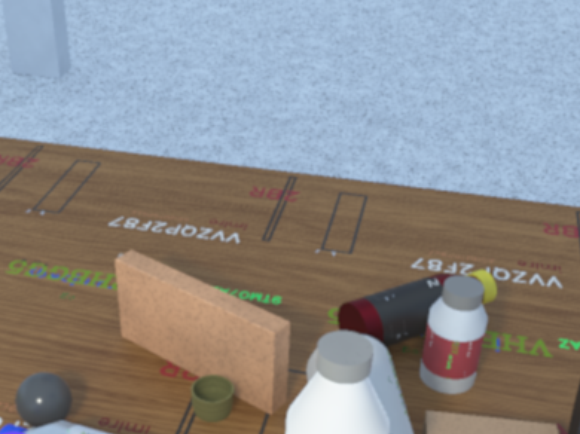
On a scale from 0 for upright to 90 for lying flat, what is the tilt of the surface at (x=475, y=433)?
90 degrees

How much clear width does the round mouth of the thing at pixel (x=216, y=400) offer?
30 mm

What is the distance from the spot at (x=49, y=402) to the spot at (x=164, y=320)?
120 mm

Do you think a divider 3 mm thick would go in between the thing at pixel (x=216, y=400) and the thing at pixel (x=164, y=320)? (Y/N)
Y

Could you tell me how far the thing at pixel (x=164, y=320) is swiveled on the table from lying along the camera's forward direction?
56 degrees

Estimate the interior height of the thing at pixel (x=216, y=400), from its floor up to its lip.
16 mm

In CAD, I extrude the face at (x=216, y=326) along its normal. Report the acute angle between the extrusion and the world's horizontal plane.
0 degrees

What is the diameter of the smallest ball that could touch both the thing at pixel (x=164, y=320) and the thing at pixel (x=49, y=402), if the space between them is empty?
91 mm

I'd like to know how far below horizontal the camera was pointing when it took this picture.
30 degrees

